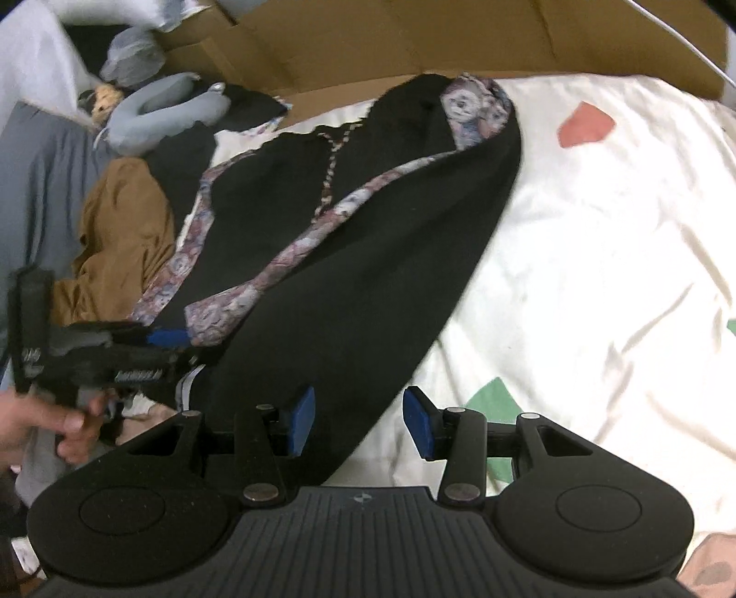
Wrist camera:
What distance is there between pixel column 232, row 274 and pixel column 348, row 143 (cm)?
My estimate is 19.3cm.
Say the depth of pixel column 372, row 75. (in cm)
47.9cm from the camera.
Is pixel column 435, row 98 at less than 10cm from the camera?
nope
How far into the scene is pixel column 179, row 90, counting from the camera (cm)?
I'd say 56.3cm.
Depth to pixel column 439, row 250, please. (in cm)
About 25.4cm from the camera.
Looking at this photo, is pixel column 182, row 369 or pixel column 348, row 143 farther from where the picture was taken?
I think pixel column 348, row 143.
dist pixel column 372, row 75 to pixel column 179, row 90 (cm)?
They're about 44.7cm apart.
